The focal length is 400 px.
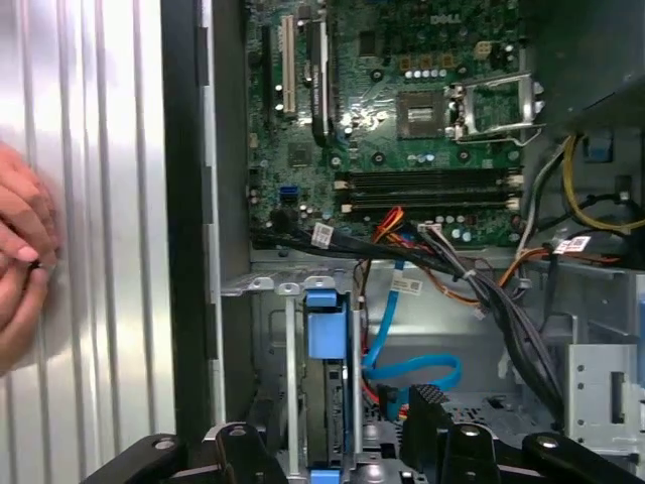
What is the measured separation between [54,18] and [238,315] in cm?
35.5

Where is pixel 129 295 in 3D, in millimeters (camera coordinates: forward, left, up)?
(405, 194, -50)

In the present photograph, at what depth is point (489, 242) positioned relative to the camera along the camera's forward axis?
35.5 centimetres

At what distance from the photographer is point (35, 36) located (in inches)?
15.85

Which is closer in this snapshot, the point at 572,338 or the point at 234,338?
the point at 572,338

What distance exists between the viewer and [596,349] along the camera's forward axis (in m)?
0.212

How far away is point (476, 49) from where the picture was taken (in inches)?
13.61

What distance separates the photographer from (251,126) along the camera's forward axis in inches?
14.49

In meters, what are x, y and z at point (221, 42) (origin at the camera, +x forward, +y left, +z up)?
(0.252, 0.063, 0.129)

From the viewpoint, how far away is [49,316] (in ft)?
1.359

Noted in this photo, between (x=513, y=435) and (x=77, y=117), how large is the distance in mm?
496

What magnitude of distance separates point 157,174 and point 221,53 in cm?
18.3

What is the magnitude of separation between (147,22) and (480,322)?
435mm

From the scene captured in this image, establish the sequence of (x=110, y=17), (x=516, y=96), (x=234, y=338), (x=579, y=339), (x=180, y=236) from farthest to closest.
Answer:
(x=110, y=17) → (x=516, y=96) → (x=234, y=338) → (x=579, y=339) → (x=180, y=236)

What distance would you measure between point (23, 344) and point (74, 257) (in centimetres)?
10.3

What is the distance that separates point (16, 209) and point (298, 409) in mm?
318

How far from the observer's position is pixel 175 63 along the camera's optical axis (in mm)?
214

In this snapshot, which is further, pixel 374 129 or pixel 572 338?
pixel 374 129

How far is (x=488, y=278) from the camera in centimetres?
29.9

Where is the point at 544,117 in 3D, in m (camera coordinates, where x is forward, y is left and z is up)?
(0.318, -0.180, 0.103)

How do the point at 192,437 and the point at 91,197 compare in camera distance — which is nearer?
the point at 192,437

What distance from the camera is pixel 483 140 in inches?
13.77

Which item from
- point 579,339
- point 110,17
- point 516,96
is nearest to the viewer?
point 579,339
